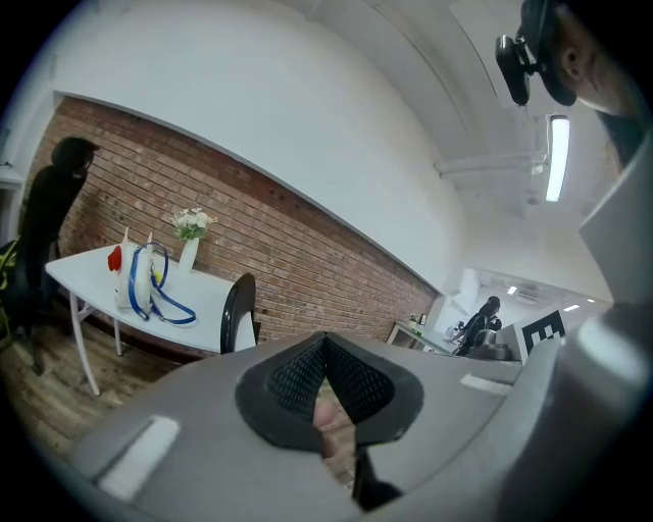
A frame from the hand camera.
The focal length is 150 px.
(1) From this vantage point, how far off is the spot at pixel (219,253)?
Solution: Looks like 80.1 cm.
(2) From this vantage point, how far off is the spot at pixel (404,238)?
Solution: Looks like 141.6 cm.
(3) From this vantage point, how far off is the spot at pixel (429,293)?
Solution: Looks like 231.7 cm.
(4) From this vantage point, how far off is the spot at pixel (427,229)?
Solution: Looks like 163.5 cm.
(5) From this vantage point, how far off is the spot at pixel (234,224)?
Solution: Looks like 81.6 cm.
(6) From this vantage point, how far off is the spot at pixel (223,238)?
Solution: Looks like 79.9 cm.
